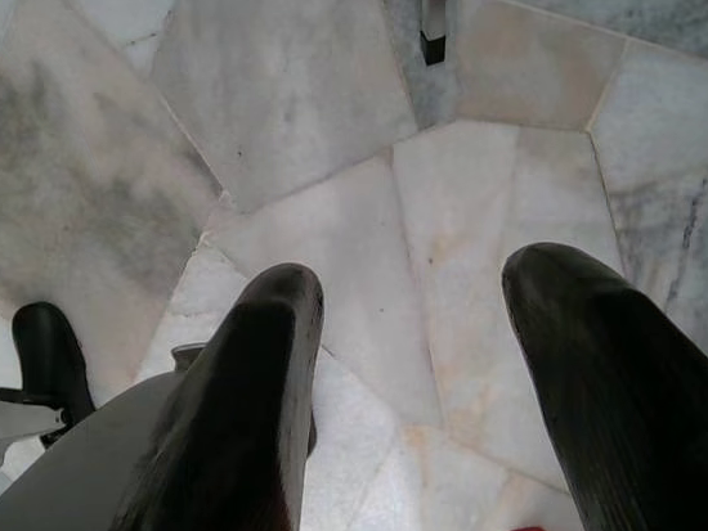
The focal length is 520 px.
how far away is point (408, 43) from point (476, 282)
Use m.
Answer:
0.292 metres
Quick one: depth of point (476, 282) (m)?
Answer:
0.630 metres
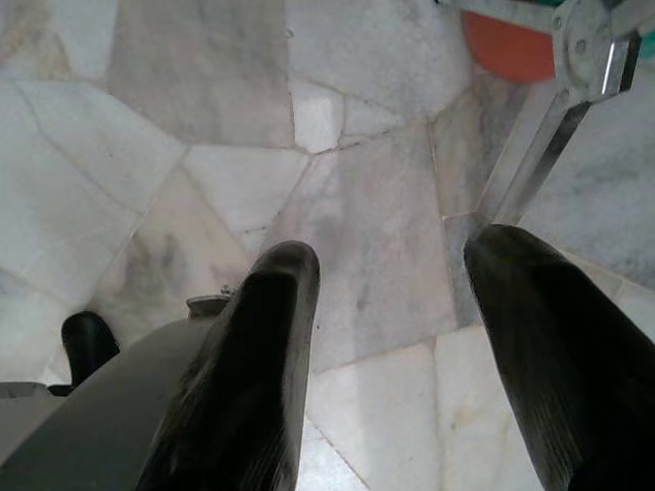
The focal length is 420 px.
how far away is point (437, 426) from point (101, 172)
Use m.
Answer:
0.631 metres
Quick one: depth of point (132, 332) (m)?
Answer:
0.628 metres
